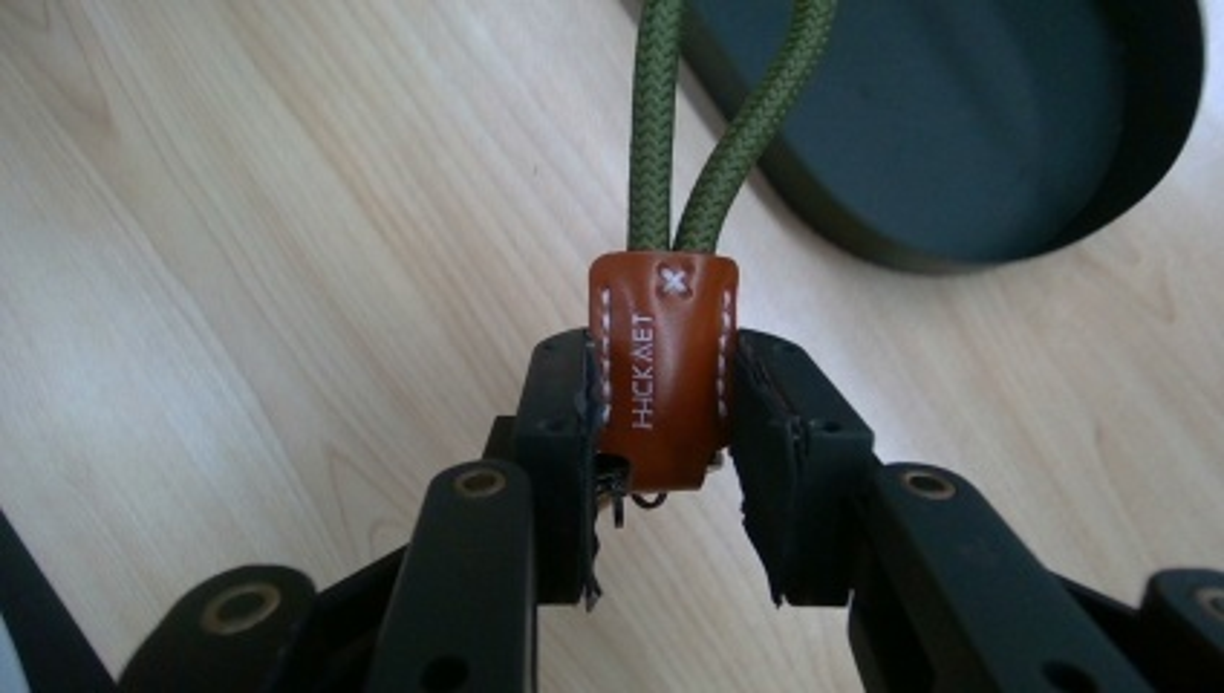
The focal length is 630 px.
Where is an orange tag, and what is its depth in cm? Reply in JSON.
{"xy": [659, 293], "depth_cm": 9.7}
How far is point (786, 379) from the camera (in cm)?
8.8
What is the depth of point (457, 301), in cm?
22.2
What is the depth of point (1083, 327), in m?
0.23
